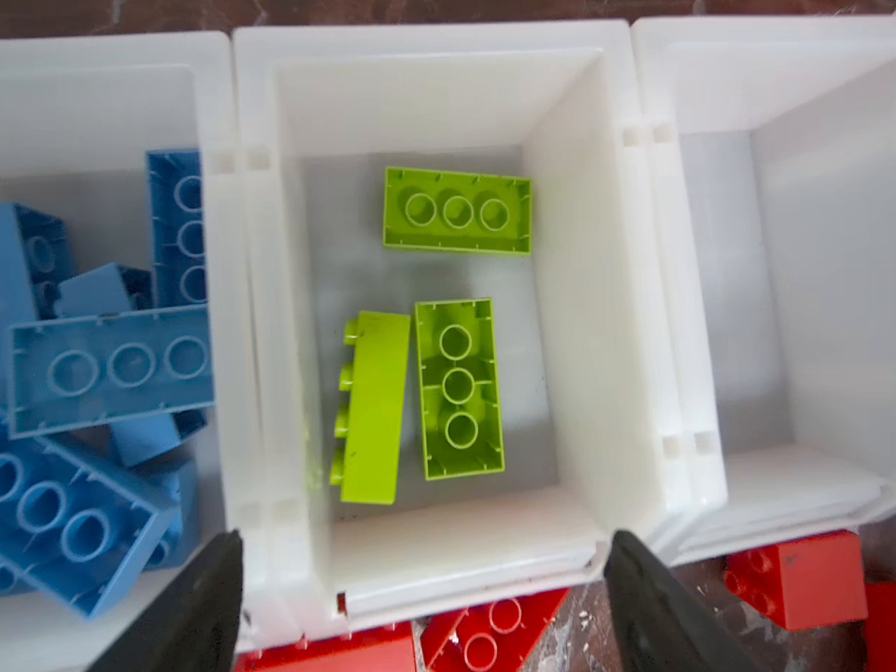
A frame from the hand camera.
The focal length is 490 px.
How much lateral travel brings the tool tip in line with the blue lego seen at (61, 516) (cm)? Don't use digits.
left eleven centimetres

Which is more near to the fingers, the glossy studded lime lego seen at (376, 332) or the lime green studded plastic brick seen at (449, 211)?
the glossy studded lime lego

if the hand moves 11 centimetres straight ahead, does it still fall short of the blue lego seen at (61, 516)
Return a boolean.
false

